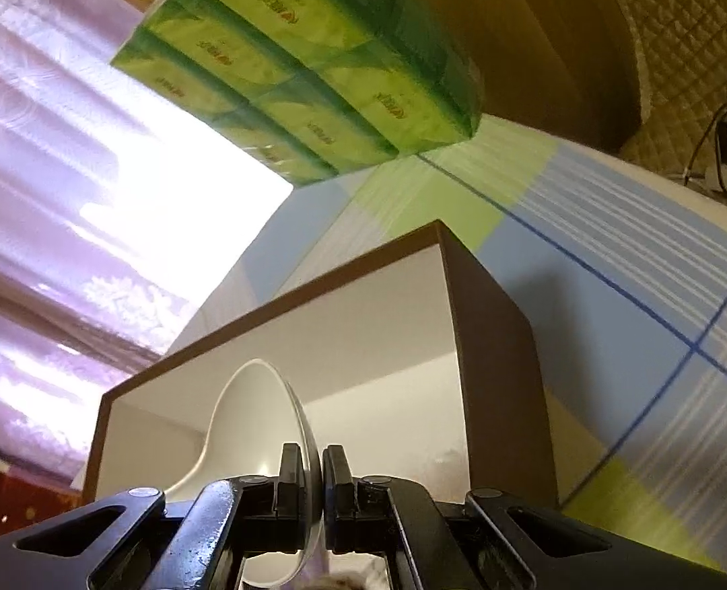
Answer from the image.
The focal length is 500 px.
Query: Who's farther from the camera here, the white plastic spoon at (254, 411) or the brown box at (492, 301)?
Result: The brown box
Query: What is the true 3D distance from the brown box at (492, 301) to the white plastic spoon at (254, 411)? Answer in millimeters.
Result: 142 millimetres
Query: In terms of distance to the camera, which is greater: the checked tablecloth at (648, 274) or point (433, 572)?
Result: The checked tablecloth at (648, 274)
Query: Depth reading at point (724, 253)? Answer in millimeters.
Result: 240 millimetres
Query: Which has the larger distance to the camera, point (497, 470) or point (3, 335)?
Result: Point (3, 335)
